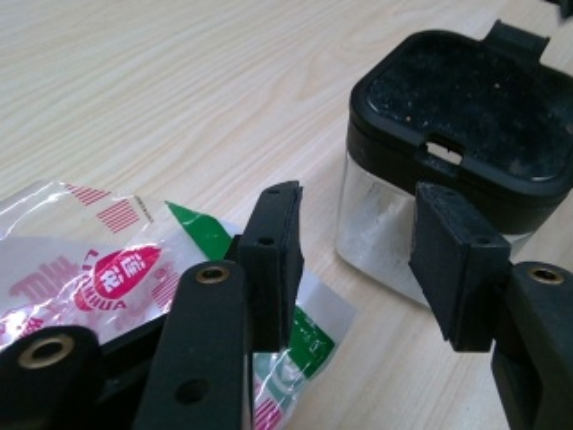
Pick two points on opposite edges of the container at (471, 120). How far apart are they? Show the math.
Actual size ~ 11.1 cm
Opposite edges: (345, 259), (540, 64)
Size in pixels = sqrt((540 - 345)**2 + (259 - 64)**2) = 276 px
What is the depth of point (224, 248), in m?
0.135
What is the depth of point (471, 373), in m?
0.162
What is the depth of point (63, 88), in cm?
25.3
